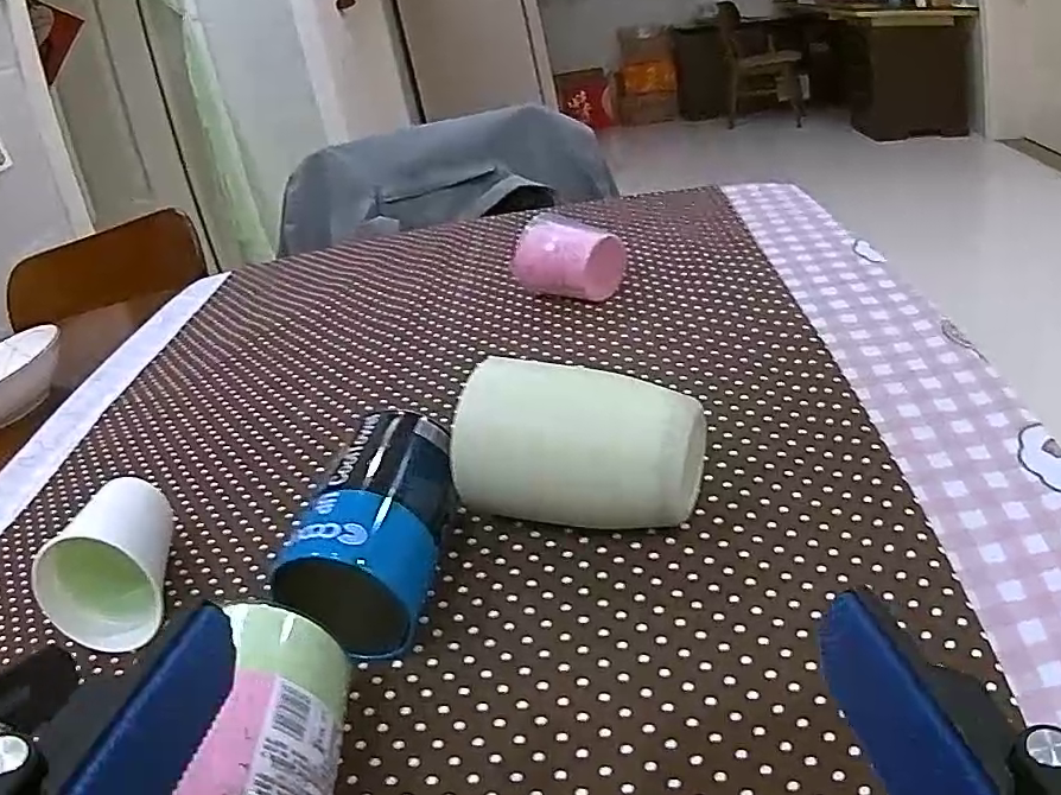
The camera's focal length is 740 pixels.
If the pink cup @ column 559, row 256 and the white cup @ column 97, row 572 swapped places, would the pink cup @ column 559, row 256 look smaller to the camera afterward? no
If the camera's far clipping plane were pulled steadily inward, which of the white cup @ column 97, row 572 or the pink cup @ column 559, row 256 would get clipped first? the pink cup
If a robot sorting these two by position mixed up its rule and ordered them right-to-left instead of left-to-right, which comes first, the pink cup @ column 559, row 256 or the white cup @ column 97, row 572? the pink cup
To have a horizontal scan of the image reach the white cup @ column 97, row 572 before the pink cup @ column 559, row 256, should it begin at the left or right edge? left
